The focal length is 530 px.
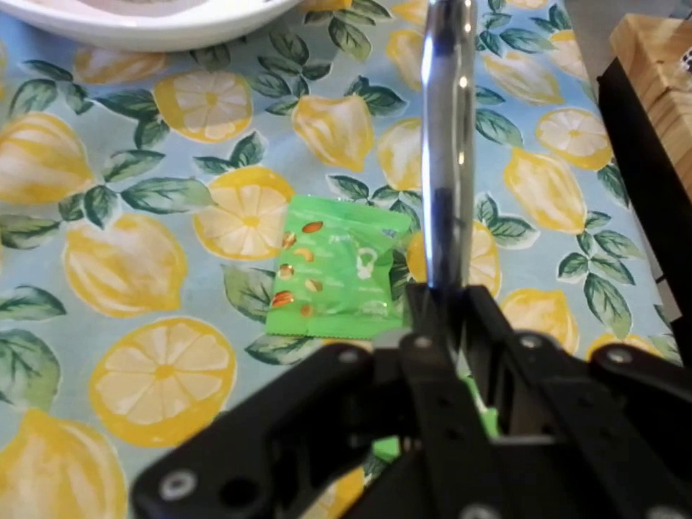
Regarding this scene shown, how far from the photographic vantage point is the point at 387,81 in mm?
470

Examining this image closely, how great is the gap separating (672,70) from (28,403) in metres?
0.57

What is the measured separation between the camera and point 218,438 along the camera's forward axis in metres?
0.09

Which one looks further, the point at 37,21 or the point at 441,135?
the point at 37,21

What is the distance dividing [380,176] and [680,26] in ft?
1.20

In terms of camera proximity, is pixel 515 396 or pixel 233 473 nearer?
pixel 233 473

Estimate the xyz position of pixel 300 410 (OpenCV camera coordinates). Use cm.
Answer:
(-0.9, 2.9, 10.2)

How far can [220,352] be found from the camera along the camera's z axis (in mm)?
324

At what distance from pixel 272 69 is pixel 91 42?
139 mm

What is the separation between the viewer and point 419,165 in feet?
1.41

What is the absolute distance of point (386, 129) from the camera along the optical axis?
0.44 meters

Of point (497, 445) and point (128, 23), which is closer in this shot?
point (497, 445)

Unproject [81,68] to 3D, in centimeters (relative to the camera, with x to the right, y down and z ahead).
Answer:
(-19.8, -14.3, 39.9)

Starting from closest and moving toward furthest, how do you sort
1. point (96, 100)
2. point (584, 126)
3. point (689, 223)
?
point (96, 100) < point (689, 223) < point (584, 126)

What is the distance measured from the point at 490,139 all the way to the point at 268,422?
41.1 centimetres

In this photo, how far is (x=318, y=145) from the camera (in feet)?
1.37

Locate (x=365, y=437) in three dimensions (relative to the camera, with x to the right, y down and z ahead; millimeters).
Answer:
(4, 41, 122)

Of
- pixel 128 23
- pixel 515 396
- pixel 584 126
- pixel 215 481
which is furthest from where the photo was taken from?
pixel 584 126

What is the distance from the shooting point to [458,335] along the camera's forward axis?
0.17m

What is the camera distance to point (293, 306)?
0.34m

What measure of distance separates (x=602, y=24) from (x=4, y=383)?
26.26 inches

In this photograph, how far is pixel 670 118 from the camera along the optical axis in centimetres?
46.2

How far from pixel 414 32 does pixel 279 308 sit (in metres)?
0.32
